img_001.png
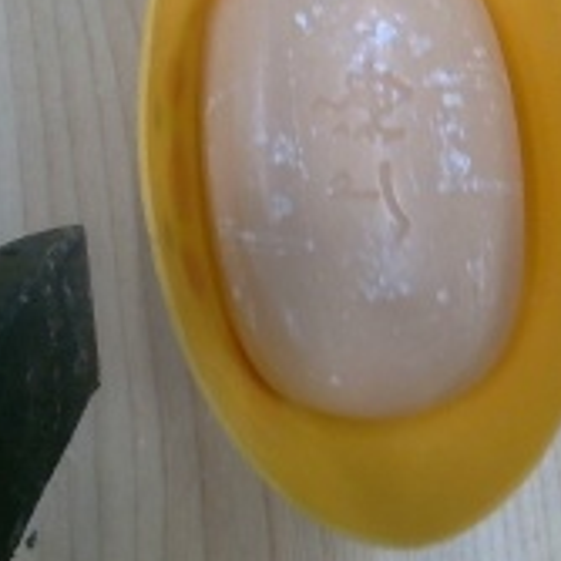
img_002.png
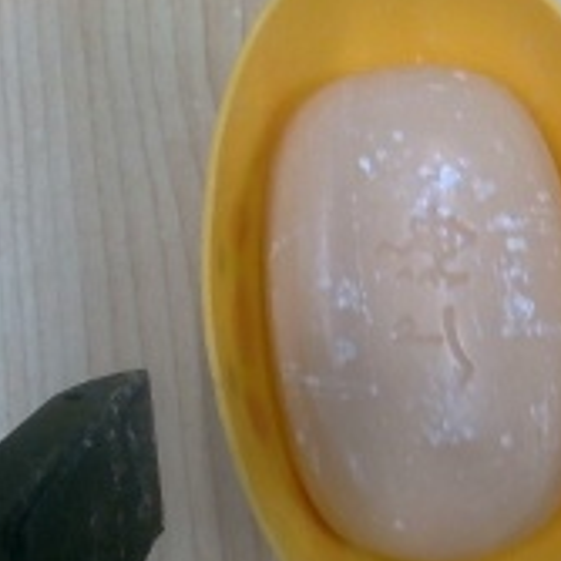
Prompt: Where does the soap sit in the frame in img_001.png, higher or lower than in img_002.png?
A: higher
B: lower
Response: A

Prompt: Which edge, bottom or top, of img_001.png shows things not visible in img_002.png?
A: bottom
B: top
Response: A

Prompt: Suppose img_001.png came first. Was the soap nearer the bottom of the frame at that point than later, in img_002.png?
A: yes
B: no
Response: B

